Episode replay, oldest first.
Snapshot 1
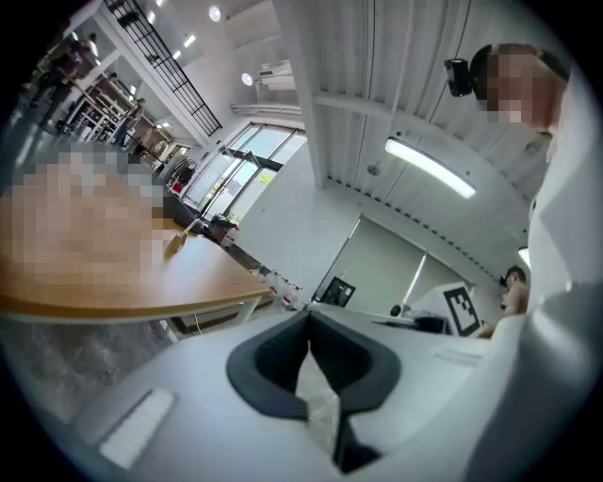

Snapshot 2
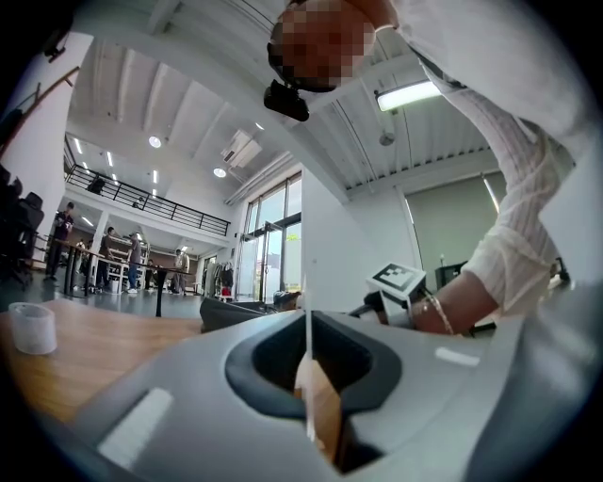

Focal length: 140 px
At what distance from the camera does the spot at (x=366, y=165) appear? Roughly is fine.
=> Roughly 2.3 m.
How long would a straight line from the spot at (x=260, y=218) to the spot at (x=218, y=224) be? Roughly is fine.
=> Roughly 2.2 m.
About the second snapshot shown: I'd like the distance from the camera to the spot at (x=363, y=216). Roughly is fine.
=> Roughly 2.7 m.
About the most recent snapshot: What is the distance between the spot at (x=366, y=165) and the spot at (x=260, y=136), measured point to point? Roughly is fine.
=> Roughly 3.7 m.
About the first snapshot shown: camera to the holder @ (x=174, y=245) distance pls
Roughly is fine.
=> Roughly 0.4 m.
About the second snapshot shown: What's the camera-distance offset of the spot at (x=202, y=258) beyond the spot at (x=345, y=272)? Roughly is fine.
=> Roughly 3.6 m.
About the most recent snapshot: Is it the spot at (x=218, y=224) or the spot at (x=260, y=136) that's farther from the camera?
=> The spot at (x=218, y=224).
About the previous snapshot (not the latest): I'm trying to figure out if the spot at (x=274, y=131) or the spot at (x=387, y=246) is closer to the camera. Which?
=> The spot at (x=387, y=246).
